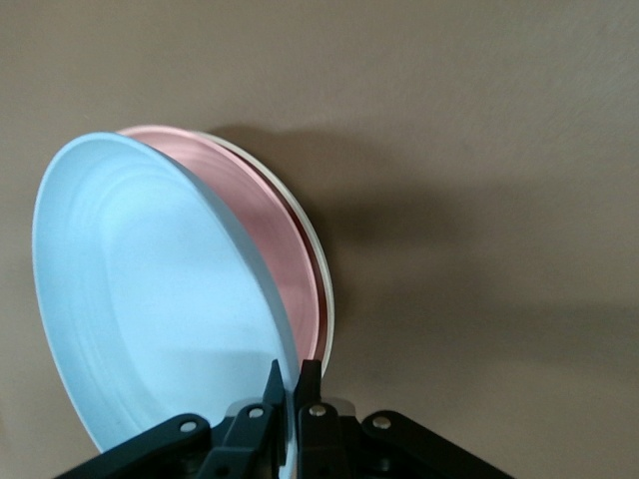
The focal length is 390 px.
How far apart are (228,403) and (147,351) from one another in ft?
0.204

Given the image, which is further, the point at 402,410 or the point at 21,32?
the point at 21,32

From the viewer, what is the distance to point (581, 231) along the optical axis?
160mm

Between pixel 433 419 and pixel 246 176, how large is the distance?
166 mm

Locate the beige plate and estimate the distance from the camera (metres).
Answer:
(321, 270), 0.200 metres

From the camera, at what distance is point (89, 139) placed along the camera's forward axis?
0.168 metres

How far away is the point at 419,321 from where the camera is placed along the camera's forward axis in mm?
203

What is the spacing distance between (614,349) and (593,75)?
11.3cm

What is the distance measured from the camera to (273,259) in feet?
0.657

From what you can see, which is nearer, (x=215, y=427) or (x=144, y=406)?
(x=215, y=427)

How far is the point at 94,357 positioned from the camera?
0.234 meters

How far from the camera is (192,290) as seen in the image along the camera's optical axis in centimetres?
20.0

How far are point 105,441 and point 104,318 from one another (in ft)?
0.230

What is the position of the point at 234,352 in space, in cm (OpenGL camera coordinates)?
(-4.4, -5.6, -19.4)

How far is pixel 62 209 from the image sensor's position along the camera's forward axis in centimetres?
20.7

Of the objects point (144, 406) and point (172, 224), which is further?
point (144, 406)

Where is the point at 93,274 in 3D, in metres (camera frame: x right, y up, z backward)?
(-0.136, -0.020, -0.228)

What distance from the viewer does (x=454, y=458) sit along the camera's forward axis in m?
0.093
